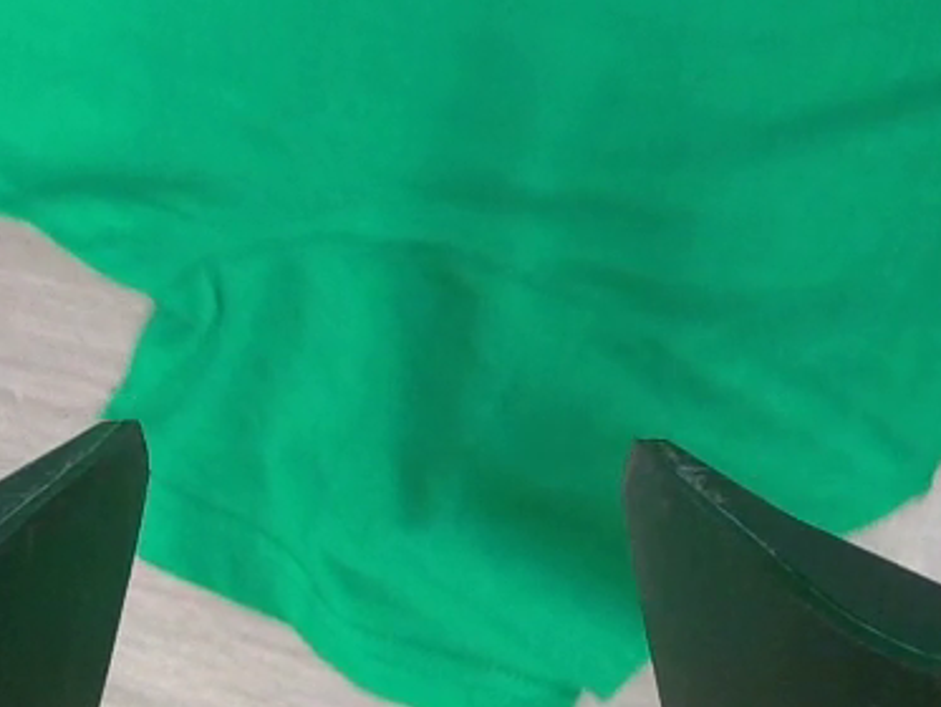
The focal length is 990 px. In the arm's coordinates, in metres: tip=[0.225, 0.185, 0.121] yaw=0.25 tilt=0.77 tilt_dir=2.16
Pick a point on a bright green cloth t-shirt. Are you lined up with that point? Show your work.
Bright green cloth t-shirt: at (531, 104)
Going straight down, the gripper lands at: (515, 345)
Error right in the image ≈ 0.002 m
Error up in the image ≈ 0.058 m
Image right, in the arm's axes = (cos(yaw), sin(yaw)) = (cos(0.25), sin(0.25)) = (0.969, 0.247)
Image up, in the arm's axes = (-sin(yaw), cos(yaw)) = (-0.247, 0.969)
Move = error right × image right + error up × image up = 0.002 × (0.969, 0.247) + 0.058 × (-0.247, 0.969) = (-0.012, 0.057) m
Target = tip + move = (0.225, 0.185) + (-0.012, 0.057) = (0.213, 0.242) m
Distance to move = √((-0.012)² + 0.057²) = 0.058 m
Lined up (within 0.02 m)? 0.058 ≥ 0.02, so no
